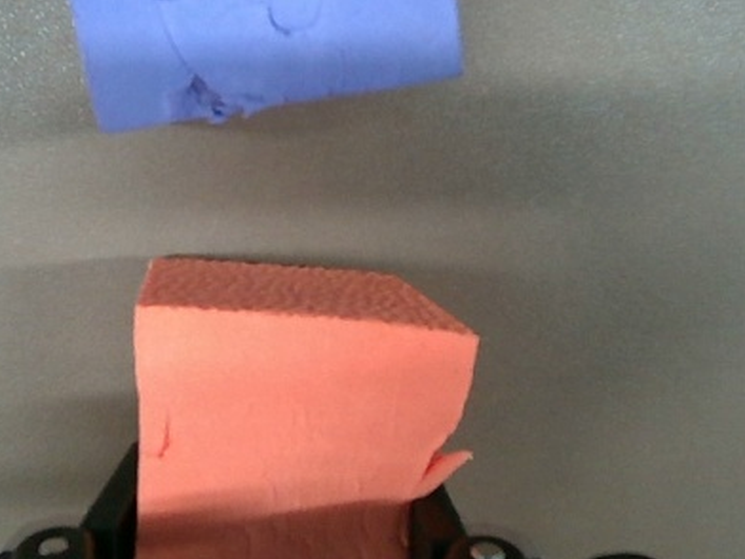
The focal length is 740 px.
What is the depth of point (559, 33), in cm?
18.5
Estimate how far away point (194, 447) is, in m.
0.13
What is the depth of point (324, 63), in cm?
12.2
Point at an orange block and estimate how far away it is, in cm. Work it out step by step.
Position in the image: (303, 390)
Edges: (139, 463), (453, 470)
Size in the image = √((453 − 139)² + (470 − 463)²) = 314 px
Actual size ≈ 5.8 cm
Depth = focal length × actual size ÷ size in the image = 740 × 5.8 ÷ 314 = 13.7 cm
